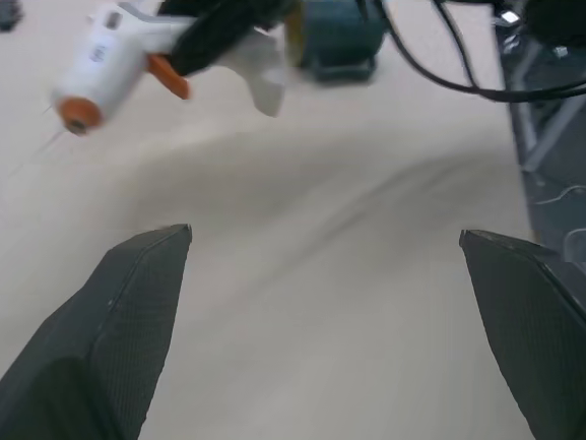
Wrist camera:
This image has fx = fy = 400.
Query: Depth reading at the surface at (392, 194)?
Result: About 34.5 cm.
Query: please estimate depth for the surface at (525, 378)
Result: About 7.3 cm.
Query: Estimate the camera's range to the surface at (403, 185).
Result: About 35.4 cm.
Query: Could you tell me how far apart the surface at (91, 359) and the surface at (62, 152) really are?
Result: About 37.6 cm.
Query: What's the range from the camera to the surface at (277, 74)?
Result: About 27.8 cm.
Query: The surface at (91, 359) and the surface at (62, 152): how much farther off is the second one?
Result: About 31.5 cm.
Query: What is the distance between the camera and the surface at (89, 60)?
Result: About 21.9 cm.
